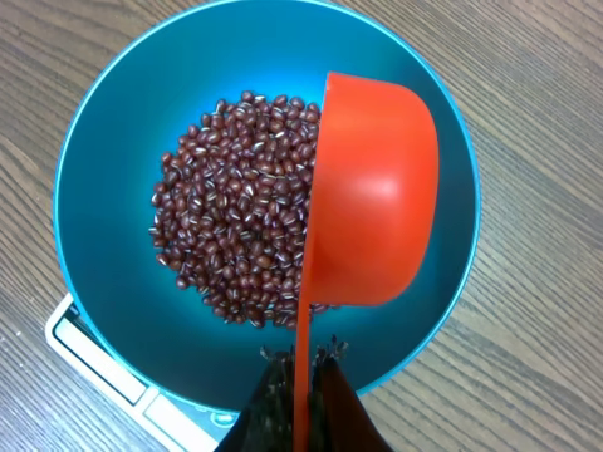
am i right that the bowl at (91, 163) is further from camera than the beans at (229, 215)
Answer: No
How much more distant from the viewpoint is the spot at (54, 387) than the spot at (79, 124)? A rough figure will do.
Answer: Roughly 93 mm
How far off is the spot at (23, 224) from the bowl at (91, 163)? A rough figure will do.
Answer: Roughly 133 mm
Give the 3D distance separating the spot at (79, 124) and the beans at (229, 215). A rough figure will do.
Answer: Roughly 75 mm
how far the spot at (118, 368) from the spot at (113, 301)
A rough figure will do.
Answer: Roughly 90 mm
